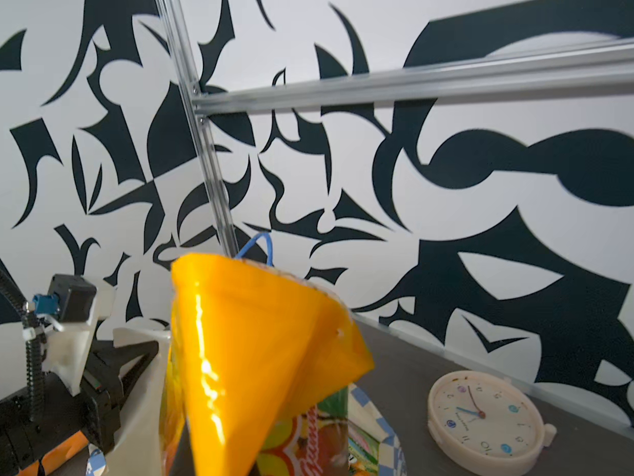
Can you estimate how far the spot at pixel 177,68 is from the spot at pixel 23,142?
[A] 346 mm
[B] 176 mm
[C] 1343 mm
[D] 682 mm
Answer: A
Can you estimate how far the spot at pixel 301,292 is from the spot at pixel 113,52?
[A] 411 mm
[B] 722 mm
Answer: B
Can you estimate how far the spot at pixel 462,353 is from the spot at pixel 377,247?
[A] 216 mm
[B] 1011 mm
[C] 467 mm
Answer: A
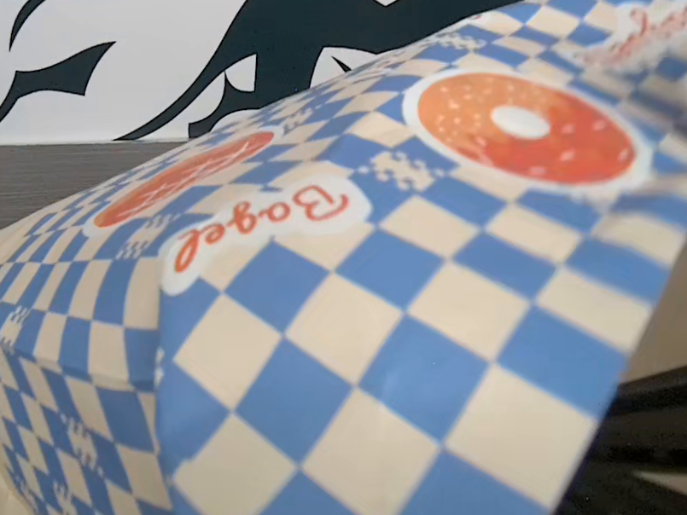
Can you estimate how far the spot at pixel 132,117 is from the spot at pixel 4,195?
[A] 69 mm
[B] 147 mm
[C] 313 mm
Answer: B
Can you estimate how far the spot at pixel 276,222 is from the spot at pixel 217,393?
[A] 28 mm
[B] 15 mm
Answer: A
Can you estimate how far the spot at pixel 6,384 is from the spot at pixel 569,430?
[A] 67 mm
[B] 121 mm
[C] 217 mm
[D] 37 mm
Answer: B
